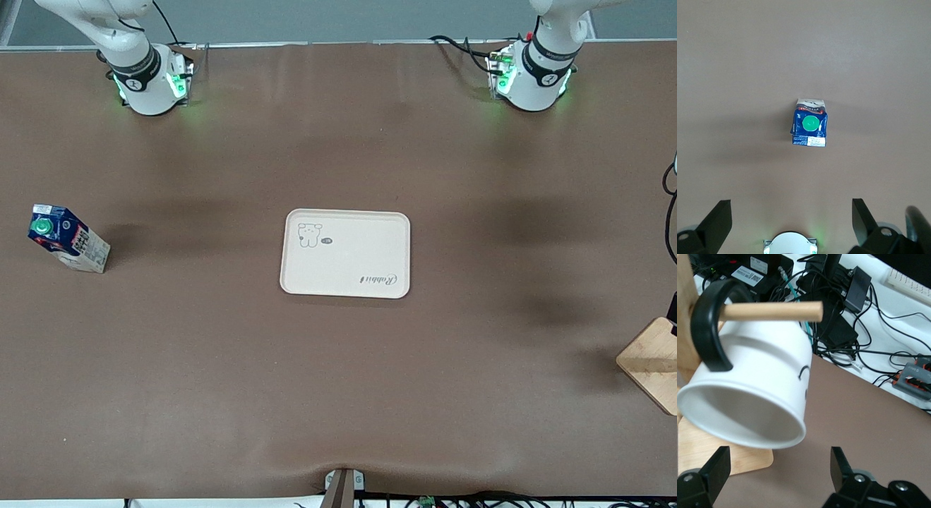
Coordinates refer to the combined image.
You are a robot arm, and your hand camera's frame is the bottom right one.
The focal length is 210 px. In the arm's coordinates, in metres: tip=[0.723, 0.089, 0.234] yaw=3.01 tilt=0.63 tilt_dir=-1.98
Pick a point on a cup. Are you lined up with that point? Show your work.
Cup: pixel (754, 391)
Going straight down, the gripper lands at: (764, 481)
Offset right in the image ≈ -0.024 m
Offset up in the image ≈ 0.027 m
Image right, in the arm's axes = (cos(yaw), sin(yaw)) = (cos(3.01), sin(3.01)) = (-0.991, 0.131)
Image up, in the arm's axes = (-sin(yaw), cos(yaw)) = (-0.131, -0.991)
Move = offset right · image right + offset up · image up = -0.024 · (-0.991, 0.131) + 0.027 · (-0.131, -0.991) = (0.020, -0.030) m
Target = tip + move = (0.723, 0.089) + (0.020, -0.030) = (0.743, 0.059) m
Distance to move = √(0.020² + (-0.030)²) = 0.036 m
Lined up (within 0.02 m)? 0.036 ≥ 0.02, so no
